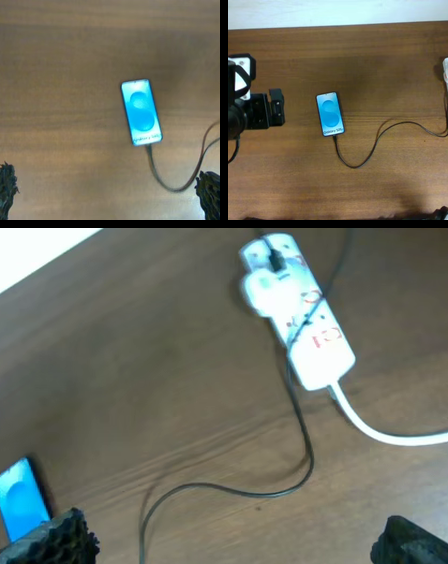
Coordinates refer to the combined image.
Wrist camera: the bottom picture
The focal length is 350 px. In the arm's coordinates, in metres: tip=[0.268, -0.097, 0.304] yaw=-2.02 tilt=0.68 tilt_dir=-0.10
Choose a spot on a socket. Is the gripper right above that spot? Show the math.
Socket: pixel (300, 313)
Spot straight below the gripper: (314, 488)
Error right in the picture ≈ -0.007 m
Error up in the picture ≈ 0.203 m
Picture right, in the arm's axes = (cos(yaw), sin(yaw)) = (cos(-2.02), sin(-2.02)) = (-0.434, -0.901)
Picture up, in the arm's axes = (-sin(yaw), cos(yaw)) = (0.901, -0.434)
Move = error right · picture right + error up · picture up = -0.007 · (-0.434, -0.901) + 0.203 · (0.901, -0.434) = (0.186, -0.082) m
Target = tip + move = (0.268, -0.097) + (0.186, -0.082) = (0.454, -0.179) m
Distance to move = √(0.186² + (-0.082)²) = 0.203 m
Lined up (within 0.02 m)? 0.203 ≥ 0.02, so no
